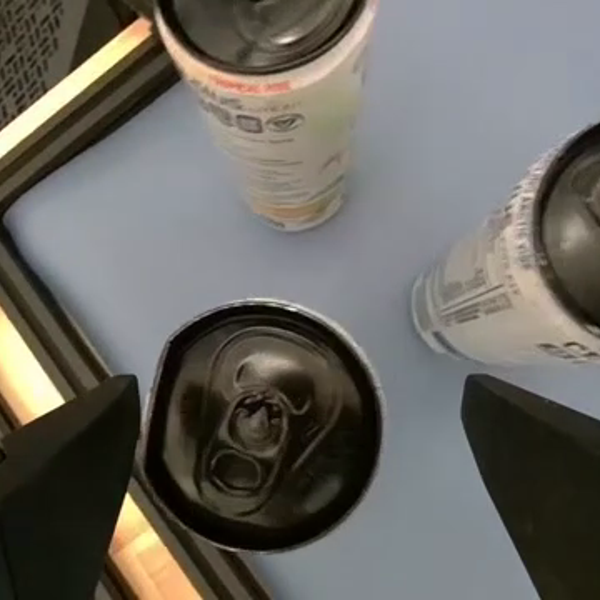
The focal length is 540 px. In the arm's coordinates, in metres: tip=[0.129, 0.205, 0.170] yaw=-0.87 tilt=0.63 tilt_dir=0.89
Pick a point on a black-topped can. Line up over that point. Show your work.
Black-topped can: at (262, 425)
Going straight down, the gripper lands at: (301, 398)
Offset right in the picture: about -0.009 m
Offset up in the picture: about -0.006 m
Picture right, in the arm's axes = (cos(yaw), sin(yaw)) = (cos(-0.87), sin(-0.87)) = (0.645, -0.764)
Picture up, in the arm's axes = (-sin(yaw), cos(yaw)) = (0.764, 0.645)
Move = offset right * picture right + offset up * picture up = -0.009 * (0.645, -0.764) + (-0.006) * (0.764, 0.645) = (-0.010, 0.003) m
Target = tip + move = (0.129, 0.205) + (-0.010, 0.003) = (0.119, 0.208) m
Distance to move = sqrt((-0.010)^2 + 0.003^2) = 0.010 m
Lined up before the move (within 0.02 m)? 0.010 < 0.02, so yes
